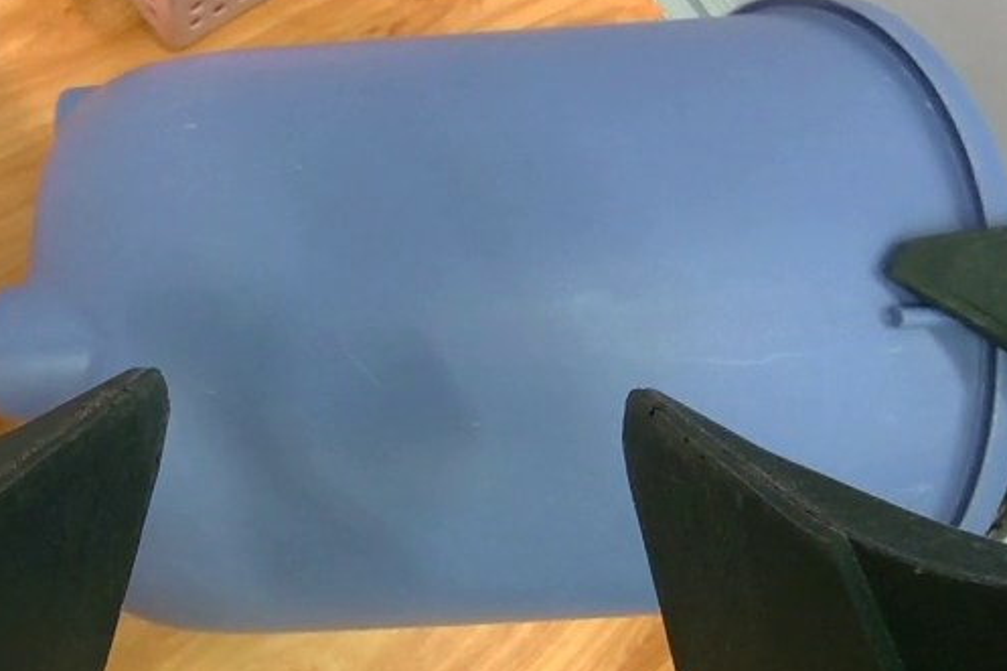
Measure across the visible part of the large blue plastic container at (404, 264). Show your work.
Actual size ≈ 17.2 cm
Opposite edges: (471, 37), (531, 618)
Size in the image = sqrt((531 - 471)^2 + (618 - 37)^2) = 584 px
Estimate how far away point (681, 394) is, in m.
0.21
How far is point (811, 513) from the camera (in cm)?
8.6
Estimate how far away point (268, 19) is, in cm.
43.9
